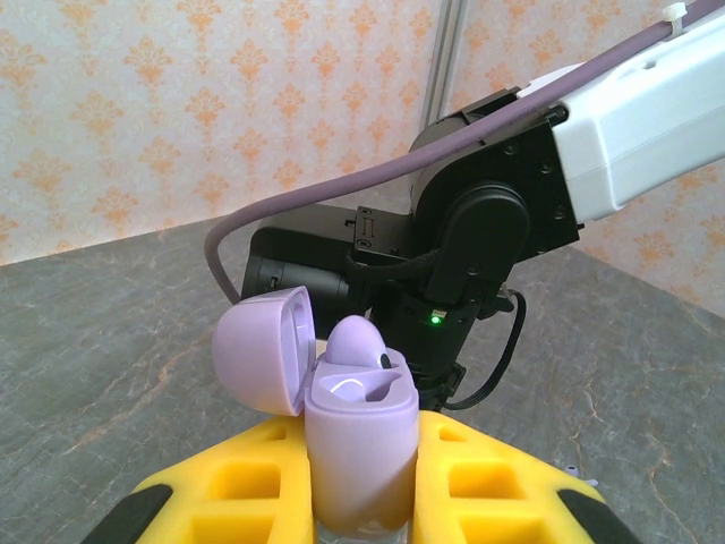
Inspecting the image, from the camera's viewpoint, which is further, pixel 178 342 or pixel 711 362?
pixel 711 362

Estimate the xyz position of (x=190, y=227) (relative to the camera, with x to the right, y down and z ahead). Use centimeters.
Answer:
(-24.8, -6.8, 66.3)

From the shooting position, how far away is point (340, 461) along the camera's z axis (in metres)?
0.070

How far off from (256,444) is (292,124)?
0.735 m

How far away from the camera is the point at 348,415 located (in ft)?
0.227

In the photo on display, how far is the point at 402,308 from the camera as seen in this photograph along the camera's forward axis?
0.226 metres

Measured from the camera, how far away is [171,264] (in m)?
0.576

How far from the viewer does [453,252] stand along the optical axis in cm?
18.4

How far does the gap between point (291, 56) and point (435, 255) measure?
0.613 meters

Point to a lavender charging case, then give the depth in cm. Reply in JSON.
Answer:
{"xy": [360, 436], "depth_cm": 6.9}

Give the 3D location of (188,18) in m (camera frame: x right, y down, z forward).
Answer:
(-0.218, -0.329, 0.572)

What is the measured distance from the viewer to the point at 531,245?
194 mm

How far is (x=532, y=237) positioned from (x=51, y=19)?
0.569m

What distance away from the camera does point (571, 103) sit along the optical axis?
17.3cm

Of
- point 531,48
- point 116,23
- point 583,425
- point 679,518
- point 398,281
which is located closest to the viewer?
point 398,281

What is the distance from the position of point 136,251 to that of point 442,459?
611 millimetres

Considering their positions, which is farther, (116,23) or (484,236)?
(116,23)

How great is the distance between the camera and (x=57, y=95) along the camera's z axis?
517 millimetres
